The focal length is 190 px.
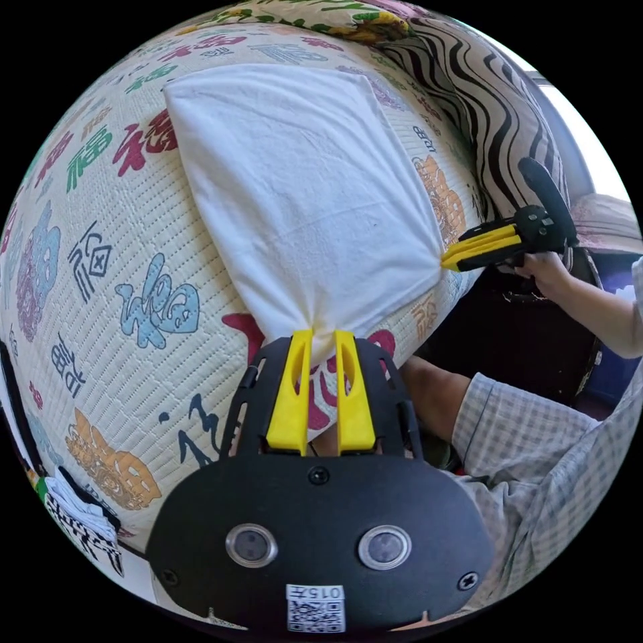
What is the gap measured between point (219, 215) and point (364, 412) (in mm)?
187

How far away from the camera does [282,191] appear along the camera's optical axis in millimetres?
155

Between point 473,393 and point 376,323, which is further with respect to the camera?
point 473,393

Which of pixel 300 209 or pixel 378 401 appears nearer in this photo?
pixel 378 401

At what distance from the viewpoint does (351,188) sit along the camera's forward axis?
18.3 centimetres

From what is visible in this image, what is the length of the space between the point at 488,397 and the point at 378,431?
1.143 ft

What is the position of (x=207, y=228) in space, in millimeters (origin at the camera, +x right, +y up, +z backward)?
(-105, 89, -137)

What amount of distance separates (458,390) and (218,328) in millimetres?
423

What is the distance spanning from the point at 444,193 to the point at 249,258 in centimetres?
36.8

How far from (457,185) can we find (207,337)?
0.538m

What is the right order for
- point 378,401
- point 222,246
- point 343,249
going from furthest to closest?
point 343,249 → point 222,246 → point 378,401

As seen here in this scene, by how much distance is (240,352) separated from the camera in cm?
17.4

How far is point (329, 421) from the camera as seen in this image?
0.741ft

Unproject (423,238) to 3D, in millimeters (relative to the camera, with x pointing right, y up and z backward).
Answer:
(144, 129, -234)

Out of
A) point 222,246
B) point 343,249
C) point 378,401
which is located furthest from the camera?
point 343,249

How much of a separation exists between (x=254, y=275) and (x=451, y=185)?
1.423ft

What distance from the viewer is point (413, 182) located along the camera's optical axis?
0.217 m

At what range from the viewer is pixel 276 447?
61 millimetres

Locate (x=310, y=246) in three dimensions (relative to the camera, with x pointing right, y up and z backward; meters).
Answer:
(-0.014, 0.080, -0.175)

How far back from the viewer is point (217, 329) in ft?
0.536

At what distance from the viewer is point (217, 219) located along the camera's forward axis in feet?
0.447

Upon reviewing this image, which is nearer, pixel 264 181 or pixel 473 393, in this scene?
pixel 264 181

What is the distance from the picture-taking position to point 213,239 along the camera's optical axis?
14.0 cm
